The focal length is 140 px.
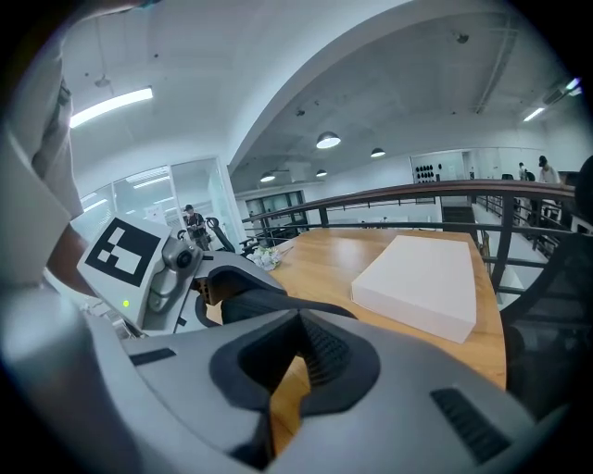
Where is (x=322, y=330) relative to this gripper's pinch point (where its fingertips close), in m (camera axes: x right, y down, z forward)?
(0.022, 0.003, -0.030)

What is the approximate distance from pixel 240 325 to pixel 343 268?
0.443 m

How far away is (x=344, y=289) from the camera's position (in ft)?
1.192

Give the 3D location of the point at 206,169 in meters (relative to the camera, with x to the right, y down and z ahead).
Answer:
(-1.911, -1.456, 2.378)

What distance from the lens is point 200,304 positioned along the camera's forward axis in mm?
109

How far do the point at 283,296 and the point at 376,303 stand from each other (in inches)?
8.50

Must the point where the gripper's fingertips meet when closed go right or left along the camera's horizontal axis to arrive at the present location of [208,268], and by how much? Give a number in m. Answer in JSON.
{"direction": "left", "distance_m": 0.092}

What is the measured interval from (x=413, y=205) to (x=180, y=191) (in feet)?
23.013

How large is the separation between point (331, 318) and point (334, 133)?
326.8 centimetres

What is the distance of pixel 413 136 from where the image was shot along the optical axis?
10.415 ft

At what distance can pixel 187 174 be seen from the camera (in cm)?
220.5

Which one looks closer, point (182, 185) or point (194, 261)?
point (194, 261)

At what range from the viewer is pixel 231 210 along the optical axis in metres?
2.483

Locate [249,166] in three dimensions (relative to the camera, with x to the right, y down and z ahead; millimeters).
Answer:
(-1799, -2712, 4569)

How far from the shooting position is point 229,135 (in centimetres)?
197.5

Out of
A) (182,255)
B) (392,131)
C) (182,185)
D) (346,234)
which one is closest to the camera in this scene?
(182,255)

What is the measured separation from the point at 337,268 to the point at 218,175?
9.372 ft

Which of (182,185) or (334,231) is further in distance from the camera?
(182,185)

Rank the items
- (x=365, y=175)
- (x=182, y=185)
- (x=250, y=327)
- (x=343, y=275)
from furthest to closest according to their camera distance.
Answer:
(x=365, y=175) > (x=182, y=185) > (x=343, y=275) > (x=250, y=327)

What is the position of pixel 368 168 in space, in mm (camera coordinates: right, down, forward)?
(2850, -2962, 5049)

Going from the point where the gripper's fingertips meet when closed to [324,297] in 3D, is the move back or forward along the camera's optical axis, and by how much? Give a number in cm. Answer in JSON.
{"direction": "forward", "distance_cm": 24.4}

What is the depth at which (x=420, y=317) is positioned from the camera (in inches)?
7.00

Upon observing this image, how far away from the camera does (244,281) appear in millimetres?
159

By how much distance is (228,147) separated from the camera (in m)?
2.125

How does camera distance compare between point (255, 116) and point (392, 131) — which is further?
point (392, 131)

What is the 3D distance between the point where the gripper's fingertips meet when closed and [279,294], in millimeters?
44

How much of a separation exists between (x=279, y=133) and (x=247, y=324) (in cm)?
461.4
